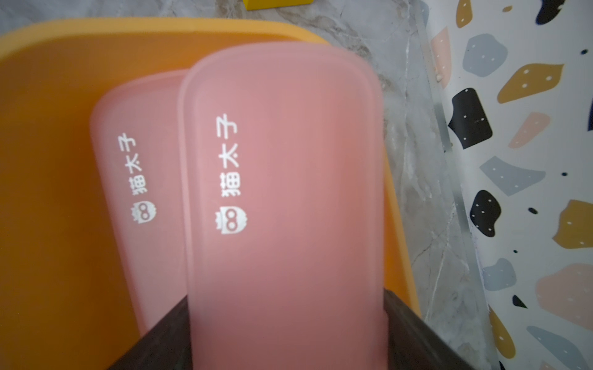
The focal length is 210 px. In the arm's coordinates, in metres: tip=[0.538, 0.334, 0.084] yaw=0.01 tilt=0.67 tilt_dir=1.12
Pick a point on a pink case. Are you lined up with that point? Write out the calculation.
Pink case: pixel (134, 113)
Spot straight below the gripper: (265, 268)
Offset right in the image ≈ -0.071 m
Offset up in the image ≈ 0.079 m
Image right, in the arm's axes = (cos(yaw), sin(yaw)) = (cos(0.01), sin(0.01)) = (1.000, 0.010)
Image up, in the arm's axes = (-sin(yaw), cos(yaw)) = (-0.010, 1.000)
Move = offset right × image right + offset up × image up = -0.071 × (1.000, 0.010) + 0.079 × (-0.010, 1.000) = (-0.072, 0.078) m
Goal = tip + move = (0.538, 0.334) + (-0.072, 0.078) = (0.466, 0.412) m
Distance to move = √((-0.072)² + 0.078²) = 0.106 m
Lined up (within 0.02 m)? 0.106 ≥ 0.02, so no
